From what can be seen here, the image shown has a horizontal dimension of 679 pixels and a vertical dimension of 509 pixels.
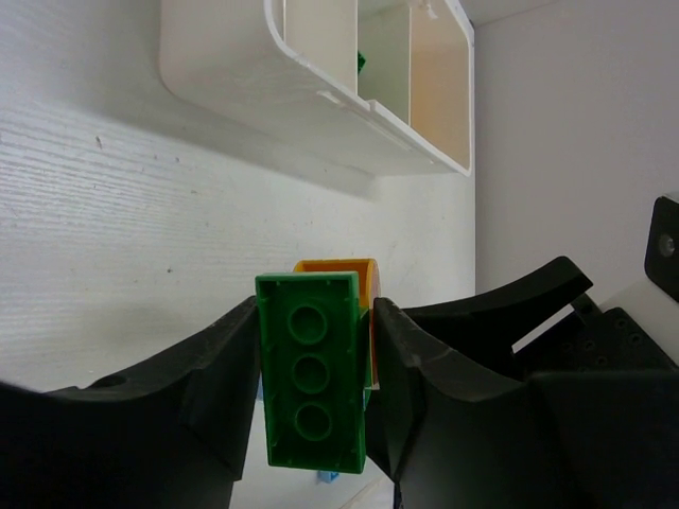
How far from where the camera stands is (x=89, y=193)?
19.3 cm

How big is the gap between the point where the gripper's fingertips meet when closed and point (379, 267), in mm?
293

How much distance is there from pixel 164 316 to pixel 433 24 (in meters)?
0.338

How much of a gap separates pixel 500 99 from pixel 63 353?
826mm

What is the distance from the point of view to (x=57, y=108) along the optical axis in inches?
7.17

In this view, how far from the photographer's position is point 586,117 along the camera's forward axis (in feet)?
2.340

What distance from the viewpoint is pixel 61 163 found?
18.3 cm

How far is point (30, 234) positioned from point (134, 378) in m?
0.137

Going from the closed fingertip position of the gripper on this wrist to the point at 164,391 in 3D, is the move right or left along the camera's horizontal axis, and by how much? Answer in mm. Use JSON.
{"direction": "left", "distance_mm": 23}

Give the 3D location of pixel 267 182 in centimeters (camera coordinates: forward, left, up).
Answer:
(29.6, 5.3, 5.5)

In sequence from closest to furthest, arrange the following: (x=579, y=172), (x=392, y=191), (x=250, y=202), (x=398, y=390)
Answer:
(x=398, y=390) → (x=250, y=202) → (x=392, y=191) → (x=579, y=172)

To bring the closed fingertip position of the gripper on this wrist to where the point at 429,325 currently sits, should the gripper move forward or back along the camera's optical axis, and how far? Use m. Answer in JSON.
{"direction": "forward", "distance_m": 0.048}

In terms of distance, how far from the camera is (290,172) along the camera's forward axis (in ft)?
1.040

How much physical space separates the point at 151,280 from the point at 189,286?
0.081 ft

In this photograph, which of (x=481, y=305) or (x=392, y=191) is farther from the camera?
(x=392, y=191)

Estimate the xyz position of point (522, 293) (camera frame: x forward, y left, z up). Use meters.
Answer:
(0.197, -0.086, -0.016)

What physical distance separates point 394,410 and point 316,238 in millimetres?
246

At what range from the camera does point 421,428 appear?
0.074 m

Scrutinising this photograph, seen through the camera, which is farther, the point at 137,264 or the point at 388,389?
the point at 137,264

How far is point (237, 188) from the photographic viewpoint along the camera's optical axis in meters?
0.271

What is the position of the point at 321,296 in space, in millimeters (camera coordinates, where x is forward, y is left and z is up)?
(131, 6, -11)

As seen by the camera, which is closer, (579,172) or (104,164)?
(104,164)

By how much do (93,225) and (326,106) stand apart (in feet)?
0.441

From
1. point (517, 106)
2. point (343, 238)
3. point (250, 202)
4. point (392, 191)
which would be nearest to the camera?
point (250, 202)

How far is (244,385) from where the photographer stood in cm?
11.8

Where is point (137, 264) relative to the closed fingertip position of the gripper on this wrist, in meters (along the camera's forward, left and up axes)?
(0.063, 0.099, 0.014)

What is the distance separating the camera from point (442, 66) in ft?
1.341
